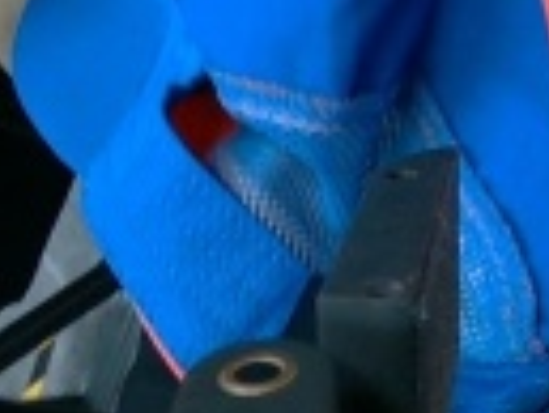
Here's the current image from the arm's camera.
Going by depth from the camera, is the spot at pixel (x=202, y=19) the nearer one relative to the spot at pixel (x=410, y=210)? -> No.
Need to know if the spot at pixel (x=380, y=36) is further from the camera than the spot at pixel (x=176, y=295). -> No.
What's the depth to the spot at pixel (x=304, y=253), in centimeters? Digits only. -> 18.4
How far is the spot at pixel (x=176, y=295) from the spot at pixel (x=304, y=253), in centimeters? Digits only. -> 2.7
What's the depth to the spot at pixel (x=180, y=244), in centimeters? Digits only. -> 19.4
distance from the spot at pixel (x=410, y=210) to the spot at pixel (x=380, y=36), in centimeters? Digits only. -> 8.7
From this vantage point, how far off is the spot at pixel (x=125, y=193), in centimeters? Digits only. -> 20.3
